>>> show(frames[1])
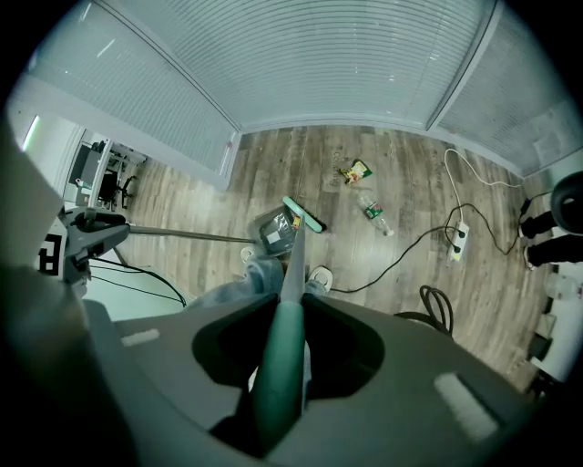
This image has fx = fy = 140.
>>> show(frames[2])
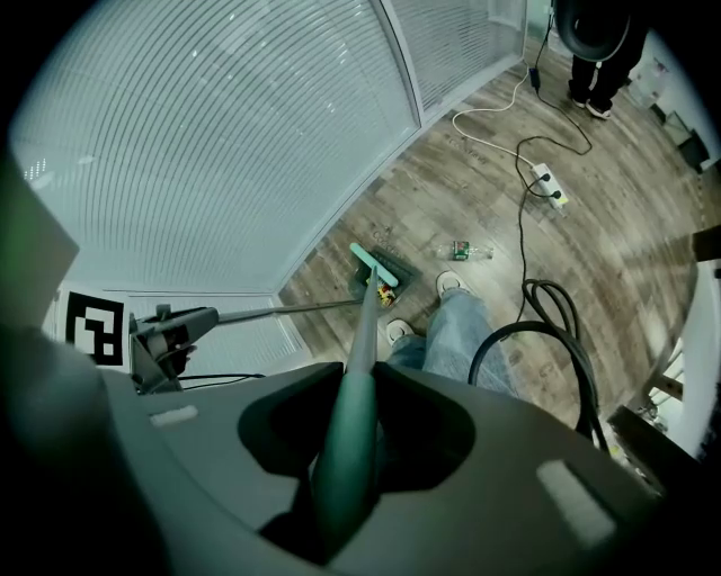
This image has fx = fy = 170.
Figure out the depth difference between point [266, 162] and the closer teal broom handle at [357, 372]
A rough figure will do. approx. 349 mm
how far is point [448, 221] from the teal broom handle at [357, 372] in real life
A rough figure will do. approx. 717 mm
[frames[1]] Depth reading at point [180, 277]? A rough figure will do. approx. 937 mm
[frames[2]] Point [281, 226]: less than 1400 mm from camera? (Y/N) Y
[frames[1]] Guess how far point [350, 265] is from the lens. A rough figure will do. approx. 615 mm
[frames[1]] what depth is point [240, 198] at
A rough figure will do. approx. 824 mm
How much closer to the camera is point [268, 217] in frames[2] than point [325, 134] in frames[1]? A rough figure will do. 94 mm
